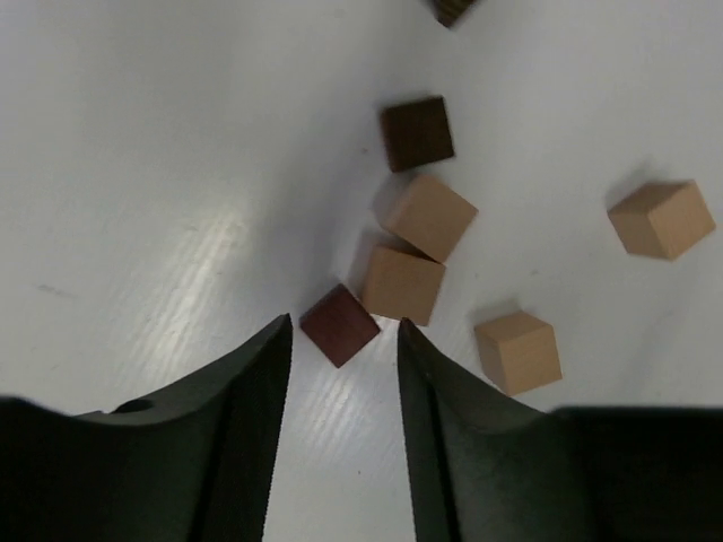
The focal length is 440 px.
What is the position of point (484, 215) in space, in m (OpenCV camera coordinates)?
(0.065, -0.031, 0.230)

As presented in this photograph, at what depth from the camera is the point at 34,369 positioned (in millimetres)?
208

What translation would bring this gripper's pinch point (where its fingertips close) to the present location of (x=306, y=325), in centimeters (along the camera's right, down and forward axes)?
(-1.9, 0.7, 6.2)

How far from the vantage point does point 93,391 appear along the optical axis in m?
0.214

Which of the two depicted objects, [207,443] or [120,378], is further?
[120,378]

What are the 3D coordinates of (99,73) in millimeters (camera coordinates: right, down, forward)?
(-114, -88, 192)

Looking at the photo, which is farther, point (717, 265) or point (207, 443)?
point (717, 265)

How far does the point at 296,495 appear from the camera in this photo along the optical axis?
239 millimetres

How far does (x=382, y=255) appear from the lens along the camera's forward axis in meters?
0.197

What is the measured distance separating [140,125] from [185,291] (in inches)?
3.09

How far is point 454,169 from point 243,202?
0.347ft

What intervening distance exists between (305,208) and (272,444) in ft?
0.418

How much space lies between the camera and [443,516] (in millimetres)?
66

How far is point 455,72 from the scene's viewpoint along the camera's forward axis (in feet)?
0.708

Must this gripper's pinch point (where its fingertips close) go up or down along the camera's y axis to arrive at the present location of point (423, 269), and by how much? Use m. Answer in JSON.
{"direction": "up", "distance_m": 0.020}

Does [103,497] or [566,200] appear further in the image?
[566,200]

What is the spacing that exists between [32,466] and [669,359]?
1.024ft

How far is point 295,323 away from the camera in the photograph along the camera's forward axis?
0.224m

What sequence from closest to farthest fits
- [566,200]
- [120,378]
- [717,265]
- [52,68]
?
1. [52,68]
2. [120,378]
3. [566,200]
4. [717,265]

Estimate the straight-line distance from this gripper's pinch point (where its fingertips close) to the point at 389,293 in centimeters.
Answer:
5.4

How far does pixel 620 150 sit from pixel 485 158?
0.078 meters

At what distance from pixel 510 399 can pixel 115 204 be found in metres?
0.192

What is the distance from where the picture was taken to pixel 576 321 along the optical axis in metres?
0.248

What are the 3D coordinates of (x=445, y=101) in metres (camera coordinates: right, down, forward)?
(0.042, -0.085, 0.217)

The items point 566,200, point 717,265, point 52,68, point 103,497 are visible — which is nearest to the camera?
point 103,497

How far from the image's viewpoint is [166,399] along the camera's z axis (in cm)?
8.1

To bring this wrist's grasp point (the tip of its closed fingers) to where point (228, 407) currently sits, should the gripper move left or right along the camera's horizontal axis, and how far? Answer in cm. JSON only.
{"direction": "left", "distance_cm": 1.7}
